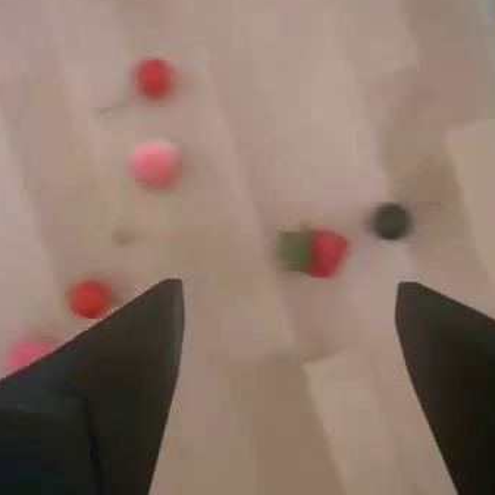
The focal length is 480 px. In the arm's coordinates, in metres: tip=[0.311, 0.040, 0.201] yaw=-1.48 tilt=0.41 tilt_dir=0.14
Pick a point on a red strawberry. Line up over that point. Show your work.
Red strawberry: at (315, 250)
Spot straight below the gripper: (276, 273)
Offset right in the image ≈ 0.024 m
Offset up in the image ≈ 0.016 m
Image right, in the arm's axes = (cos(yaw), sin(yaw)) = (cos(-1.48), sin(-1.48)) = (0.091, -0.996)
Image up, in the arm's axes = (-sin(yaw), cos(yaw)) = (0.996, 0.091)
Move = offset right × image right + offset up × image up = 0.024 × (0.091, -0.996) + 0.016 × (0.996, 0.091) = (0.018, -0.022) m
New position = tip + move = (0.311, 0.040) + (0.018, -0.022) = (0.329, 0.018) m
Length of the move = √(0.018² + (-0.022)²) = 0.028 m
Lined up before moving (within 0.02 m)? 0.028 ≥ 0.02, so no
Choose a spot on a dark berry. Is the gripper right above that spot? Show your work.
Dark berry: at (391, 219)
Spot straight below the gripper: (276, 273)
Offset right in the image ≈ 0.074 m
Offset up in the image ≈ 0.036 m
Image right, in the arm's axes = (cos(yaw), sin(yaw)) = (cos(-1.48), sin(-1.48)) = (0.091, -0.996)
Image up, in the arm's axes = (-sin(yaw), cos(yaw)) = (0.996, 0.091)
Move = offset right × image right + offset up × image up = 0.074 × (0.091, -0.996) + 0.036 × (0.996, 0.091) = (0.043, -0.070) m
New position = tip + move = (0.311, 0.040) + (0.043, -0.070) = (0.354, -0.030) m
Length of the move = √(0.043² + (-0.070)²) = 0.082 m
Lined up (within 0.02 m)? 0.082 ≥ 0.02, so no
